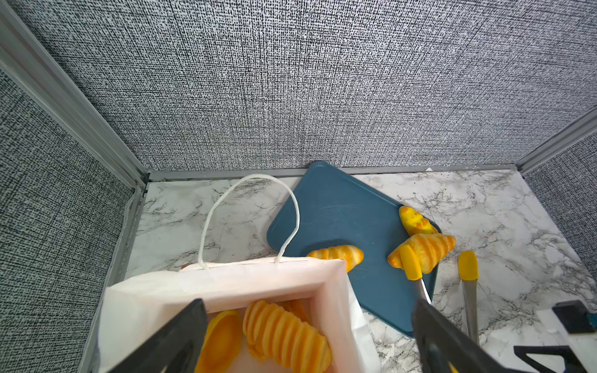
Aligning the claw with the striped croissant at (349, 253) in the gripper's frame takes 9 centimeters right and 21 centimeters down.
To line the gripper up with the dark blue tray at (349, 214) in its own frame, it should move 11 centimeters right and 20 centimeters down.
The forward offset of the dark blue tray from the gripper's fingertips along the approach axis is 37 centimeters.
